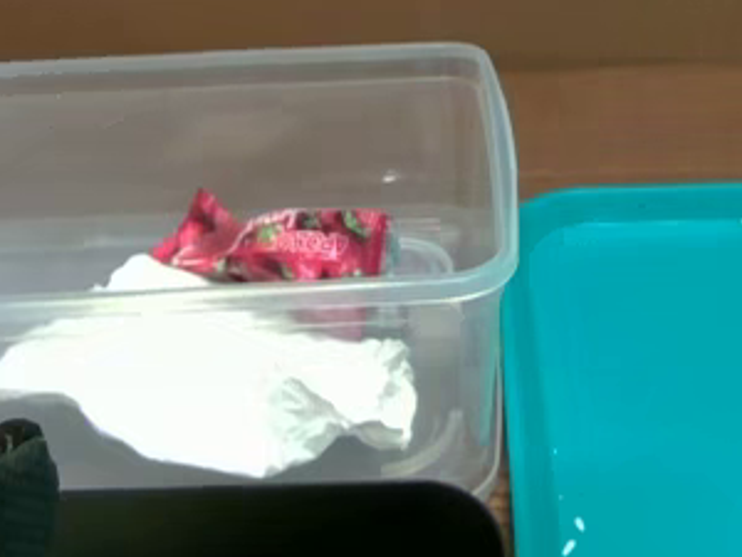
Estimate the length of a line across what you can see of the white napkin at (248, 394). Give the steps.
Real span ≈ 14.5 cm
Opposite edges: (7, 353), (411, 423)
Apparent span = √((411 - 7)² + (423 - 353)²) = 410 px
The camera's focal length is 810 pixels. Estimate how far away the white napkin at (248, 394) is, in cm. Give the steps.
Distance from the camera = focal length × real span / apparent span = 810 × 14.5 / 410 = 28.6 cm
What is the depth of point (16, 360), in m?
0.282
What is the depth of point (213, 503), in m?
0.241
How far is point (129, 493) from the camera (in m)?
0.240
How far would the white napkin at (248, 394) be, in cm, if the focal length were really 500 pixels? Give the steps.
Distance from the camera = focal length × real span / apparent span = 500 × 14.5 / 410 = 17.7 cm
